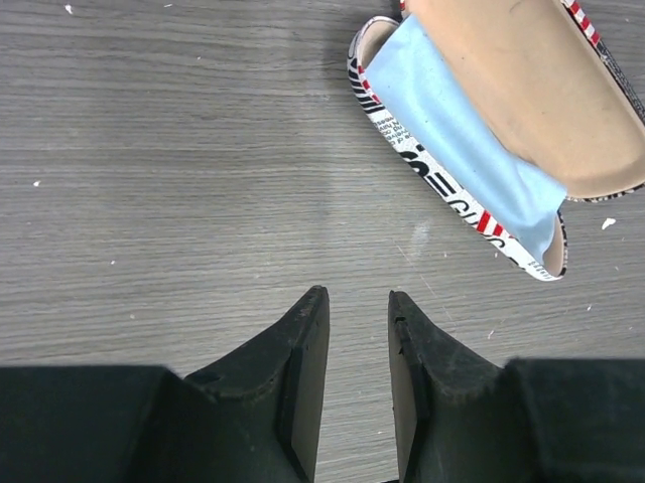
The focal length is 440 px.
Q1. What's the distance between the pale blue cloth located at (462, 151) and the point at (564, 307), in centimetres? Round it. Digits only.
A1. 15

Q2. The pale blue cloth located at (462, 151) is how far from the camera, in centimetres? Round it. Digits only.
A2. 21

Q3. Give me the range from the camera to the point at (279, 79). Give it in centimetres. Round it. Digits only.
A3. 20

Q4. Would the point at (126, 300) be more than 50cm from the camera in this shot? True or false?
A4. False.

